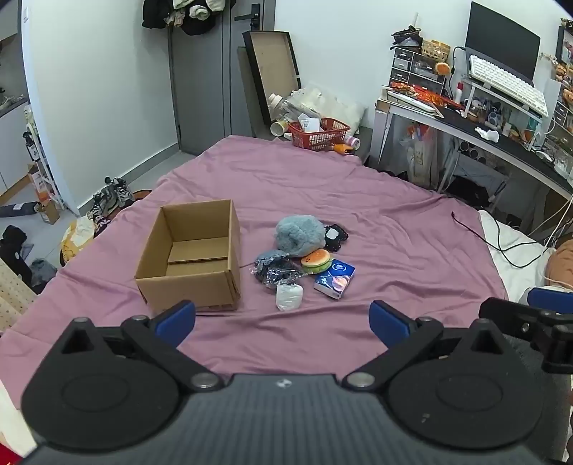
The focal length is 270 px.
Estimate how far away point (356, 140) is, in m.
0.887
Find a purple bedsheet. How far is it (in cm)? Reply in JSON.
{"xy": [376, 221], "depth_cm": 56.7}
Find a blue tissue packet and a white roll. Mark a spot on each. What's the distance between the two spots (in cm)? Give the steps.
Blue tissue packet: at (335, 279), depth ~ 43.7 cm
White roll: at (288, 297), depth ~ 39.9 cm
Offset across the image ~ 8.1 cm
Depth offset = 43.7 - 39.9 = 3.8 cm
Total distance = sqrt(offset across the image**2 + depth offset**2) = sqrt(8.1**2 + 3.8**2) = 8.9 cm
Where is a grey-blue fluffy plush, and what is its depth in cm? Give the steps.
Position in the image: (299, 235)
Opposite edges: (275, 237), (325, 235)
Apparent size = sqrt((325 - 275)**2 + (237 - 235)**2) = 50 px
True size ~ 8.9 cm
Depth = focal length * true size / apparent size = 270 * 8.9 / 50 = 48.1 cm
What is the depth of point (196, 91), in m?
1.406
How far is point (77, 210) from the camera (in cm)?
116.0
